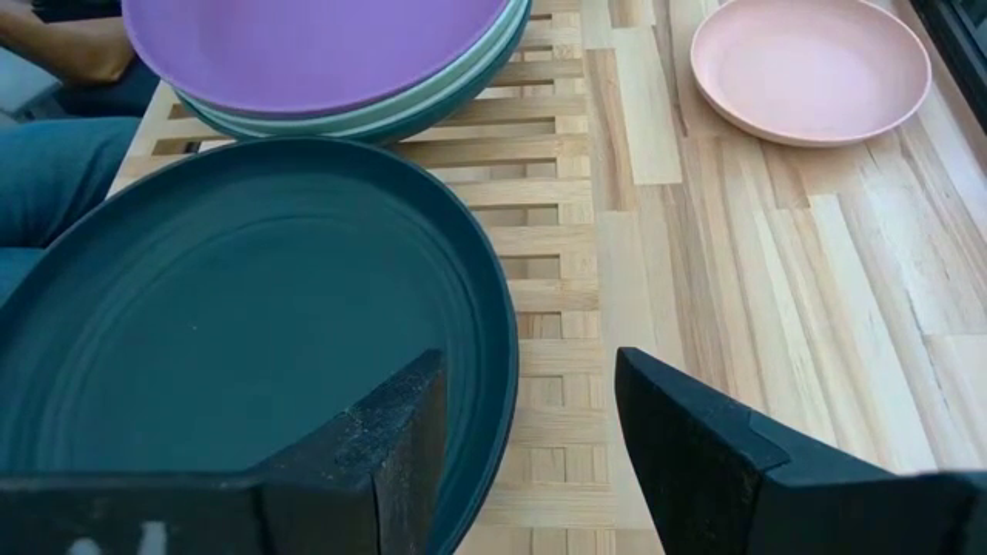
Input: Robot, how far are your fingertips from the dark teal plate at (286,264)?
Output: 142 mm from the fingertips.
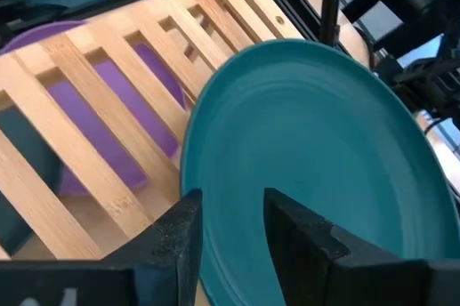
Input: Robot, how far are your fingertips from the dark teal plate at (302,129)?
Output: 98 mm from the fingertips.
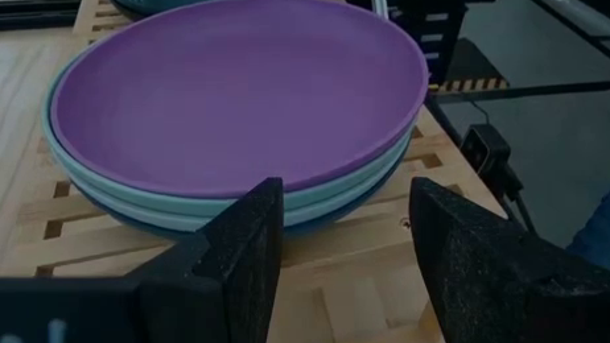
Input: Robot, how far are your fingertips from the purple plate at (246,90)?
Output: 175 mm from the fingertips.
